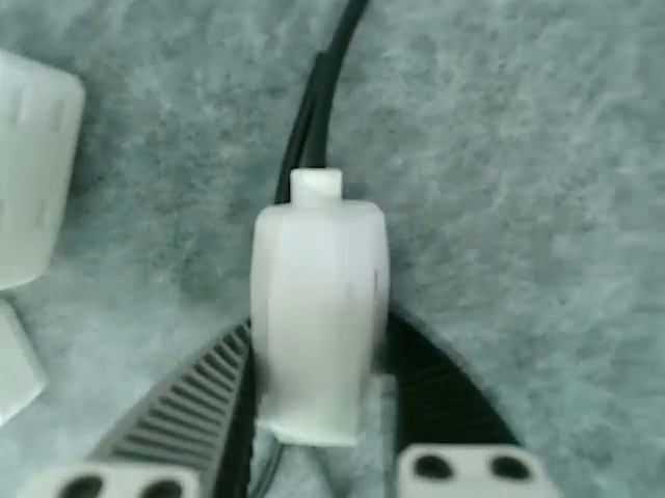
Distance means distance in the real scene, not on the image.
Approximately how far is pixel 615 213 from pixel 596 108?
0.079 ft

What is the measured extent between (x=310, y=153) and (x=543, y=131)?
5.0cm

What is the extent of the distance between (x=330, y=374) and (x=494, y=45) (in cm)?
7.5

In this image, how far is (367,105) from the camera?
0.336 ft

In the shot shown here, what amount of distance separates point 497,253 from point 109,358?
0.342 ft

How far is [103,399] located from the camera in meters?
0.133

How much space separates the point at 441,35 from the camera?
9.7 centimetres

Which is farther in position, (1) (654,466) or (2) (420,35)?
(1) (654,466)

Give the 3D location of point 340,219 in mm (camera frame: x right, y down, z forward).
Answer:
(3, -5, 95)

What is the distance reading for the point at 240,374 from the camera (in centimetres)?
9.7

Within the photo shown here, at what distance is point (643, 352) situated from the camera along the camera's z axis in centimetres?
11.7

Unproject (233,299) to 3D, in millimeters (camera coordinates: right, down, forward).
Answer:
(-23, 14, 122)

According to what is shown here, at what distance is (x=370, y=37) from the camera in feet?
0.320

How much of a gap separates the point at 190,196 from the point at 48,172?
31 millimetres

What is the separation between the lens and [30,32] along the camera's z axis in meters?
0.105

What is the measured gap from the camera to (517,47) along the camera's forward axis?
0.096 metres

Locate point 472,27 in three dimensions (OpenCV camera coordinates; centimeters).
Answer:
(3.0, -4.4, 9.6)

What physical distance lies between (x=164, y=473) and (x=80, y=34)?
92 millimetres

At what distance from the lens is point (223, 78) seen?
10.5 centimetres
